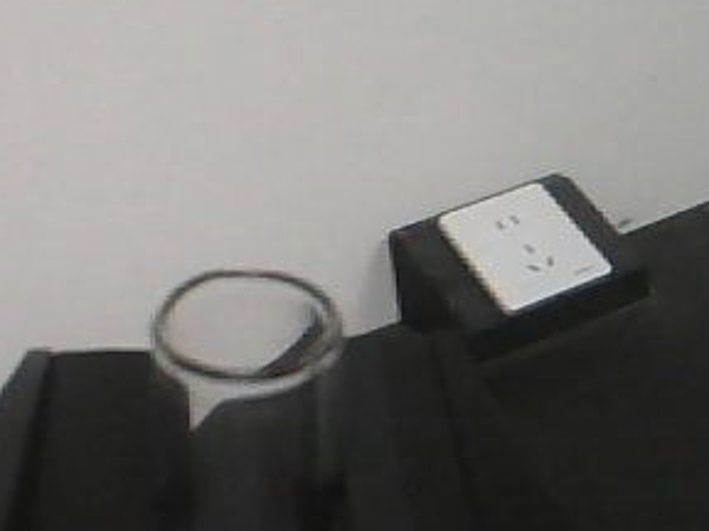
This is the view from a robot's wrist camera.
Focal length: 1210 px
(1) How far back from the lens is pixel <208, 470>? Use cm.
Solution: 10.8 cm
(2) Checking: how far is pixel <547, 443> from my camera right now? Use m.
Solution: 0.727 m
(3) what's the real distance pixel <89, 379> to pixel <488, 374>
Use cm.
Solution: 70.1 cm
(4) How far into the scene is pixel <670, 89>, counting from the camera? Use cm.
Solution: 94.4 cm
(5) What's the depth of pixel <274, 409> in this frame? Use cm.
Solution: 11.0 cm
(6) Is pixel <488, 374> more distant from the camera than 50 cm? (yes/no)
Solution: yes
